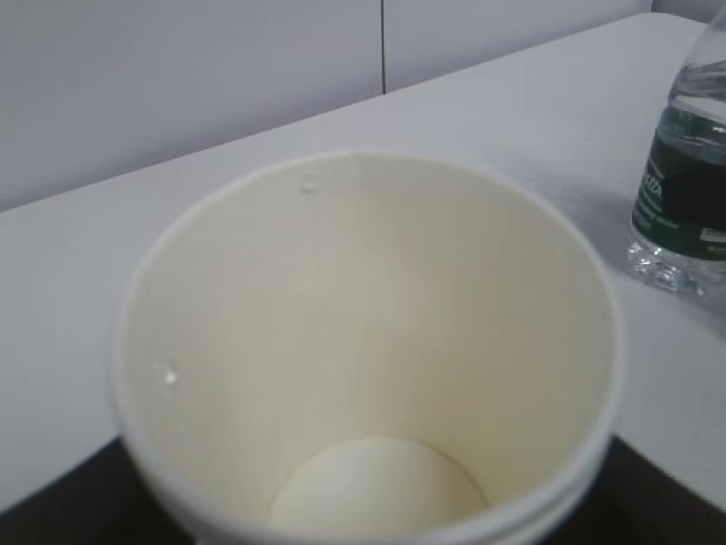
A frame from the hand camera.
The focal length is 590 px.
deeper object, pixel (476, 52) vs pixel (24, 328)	pixel (476, 52)
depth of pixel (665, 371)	27 cm
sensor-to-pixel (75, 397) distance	24 cm
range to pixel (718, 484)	23 cm
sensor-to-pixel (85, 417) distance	23 cm
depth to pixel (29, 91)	36 cm
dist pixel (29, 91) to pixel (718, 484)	41 cm
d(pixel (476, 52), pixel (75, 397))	47 cm
